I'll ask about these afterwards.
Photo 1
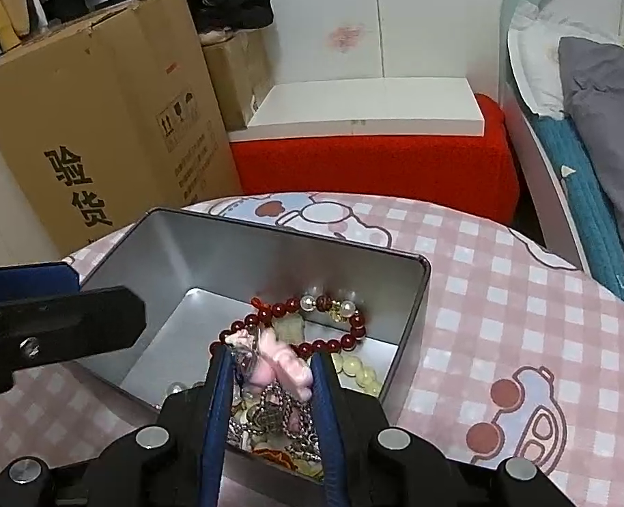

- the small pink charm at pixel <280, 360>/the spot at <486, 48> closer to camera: the small pink charm at pixel <280, 360>
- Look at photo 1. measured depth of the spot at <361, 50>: 1188 mm
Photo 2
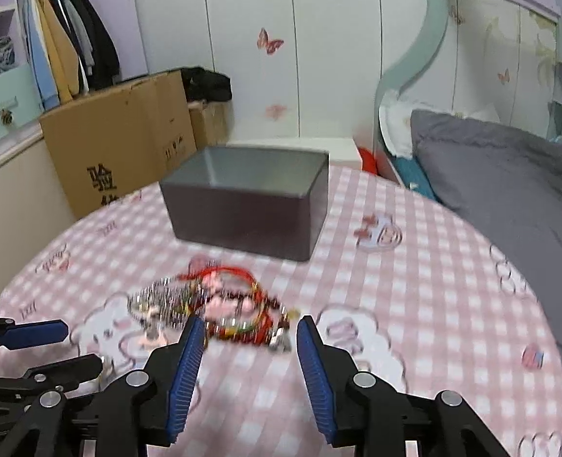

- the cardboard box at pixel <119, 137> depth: 759 mm
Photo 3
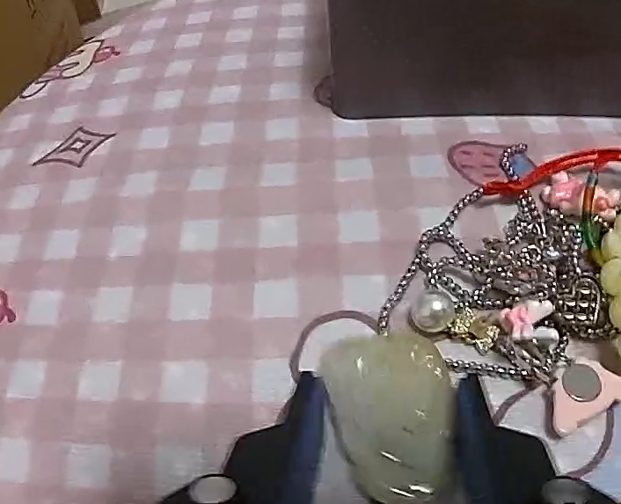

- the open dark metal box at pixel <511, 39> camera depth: 164 mm
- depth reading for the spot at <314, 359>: 134 mm
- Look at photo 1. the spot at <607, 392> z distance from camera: 166 mm
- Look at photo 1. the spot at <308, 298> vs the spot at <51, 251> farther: the spot at <51, 251>
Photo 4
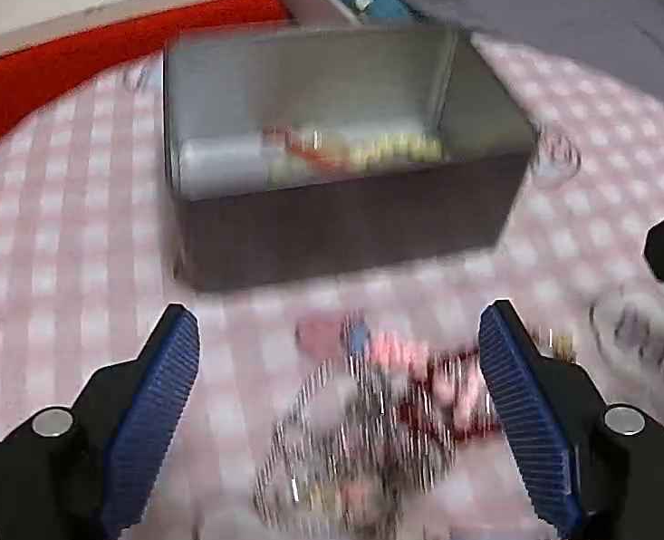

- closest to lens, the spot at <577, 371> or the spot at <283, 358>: the spot at <577, 371>
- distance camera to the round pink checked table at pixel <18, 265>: 227 mm
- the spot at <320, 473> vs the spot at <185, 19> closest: the spot at <320, 473>
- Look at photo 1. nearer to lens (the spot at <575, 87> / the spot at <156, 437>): the spot at <156, 437>
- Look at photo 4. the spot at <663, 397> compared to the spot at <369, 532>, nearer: the spot at <369, 532>
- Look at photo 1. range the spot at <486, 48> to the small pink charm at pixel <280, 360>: 1293 mm
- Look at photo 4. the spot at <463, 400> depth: 209 mm
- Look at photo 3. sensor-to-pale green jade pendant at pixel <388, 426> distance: 114 mm
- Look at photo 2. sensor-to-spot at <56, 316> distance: 210 mm
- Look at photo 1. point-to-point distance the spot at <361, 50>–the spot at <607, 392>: 1232 mm
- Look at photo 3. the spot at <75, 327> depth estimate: 145 mm
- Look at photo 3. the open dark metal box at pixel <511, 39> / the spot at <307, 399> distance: 134 mm
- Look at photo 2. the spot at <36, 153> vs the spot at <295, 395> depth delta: 592 mm
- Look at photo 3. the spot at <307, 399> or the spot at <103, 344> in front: the spot at <307, 399>
